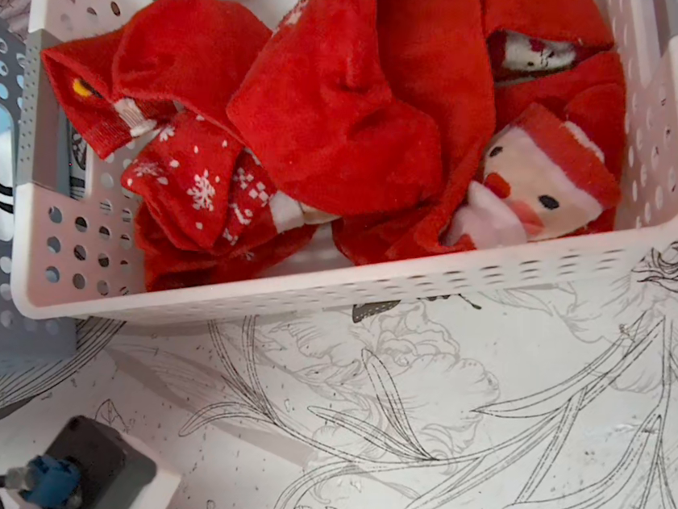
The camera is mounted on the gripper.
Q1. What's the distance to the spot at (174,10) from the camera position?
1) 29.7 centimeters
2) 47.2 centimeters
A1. 1

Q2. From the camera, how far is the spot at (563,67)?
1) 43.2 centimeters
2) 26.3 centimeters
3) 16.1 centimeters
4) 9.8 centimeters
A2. 2

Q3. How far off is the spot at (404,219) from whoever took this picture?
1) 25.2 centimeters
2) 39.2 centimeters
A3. 1

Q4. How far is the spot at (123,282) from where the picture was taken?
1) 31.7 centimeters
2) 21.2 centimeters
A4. 1

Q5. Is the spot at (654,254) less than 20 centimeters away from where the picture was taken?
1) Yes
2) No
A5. 2

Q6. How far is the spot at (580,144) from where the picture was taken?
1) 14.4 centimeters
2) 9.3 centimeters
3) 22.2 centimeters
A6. 3

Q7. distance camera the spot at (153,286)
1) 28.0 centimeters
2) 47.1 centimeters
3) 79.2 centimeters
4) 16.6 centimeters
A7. 1

